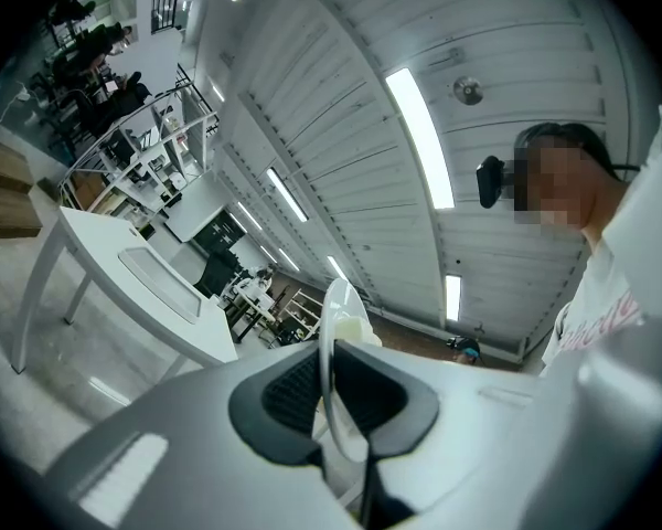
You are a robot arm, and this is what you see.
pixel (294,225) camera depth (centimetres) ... 412
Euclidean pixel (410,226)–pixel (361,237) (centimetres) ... 99
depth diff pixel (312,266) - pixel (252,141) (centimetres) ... 197
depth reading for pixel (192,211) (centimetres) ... 367
